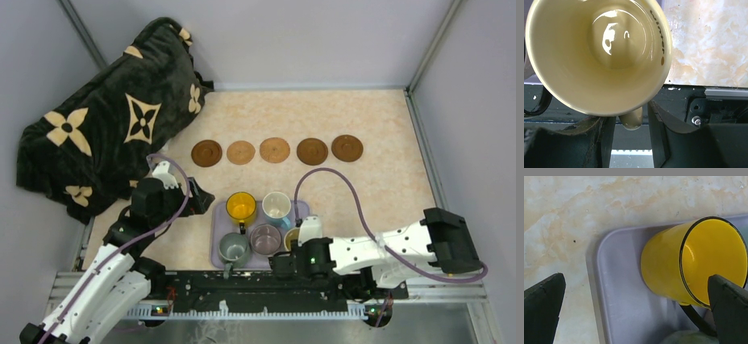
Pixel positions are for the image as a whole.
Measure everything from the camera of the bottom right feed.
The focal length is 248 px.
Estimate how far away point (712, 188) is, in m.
0.359
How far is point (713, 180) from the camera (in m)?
0.361
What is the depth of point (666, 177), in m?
0.323
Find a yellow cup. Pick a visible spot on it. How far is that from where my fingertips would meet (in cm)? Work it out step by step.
Where the fingertips would meet: at (636, 280), depth ≈ 14.9 cm
Yellow cup: at (695, 262), depth ≈ 31.4 cm
Ahead = object depth - fingertip depth = 31.4 - 14.9 = 16.5 cm
Right of the fingertips ≈ 7.6 cm
Down from the fingertips ≈ -0.2 cm
Distance = sqrt(ahead^2 + right^2 + down^2) = sqrt(16.5^2 + 7.6^2 + (-0.2)^2) = 18.2 cm
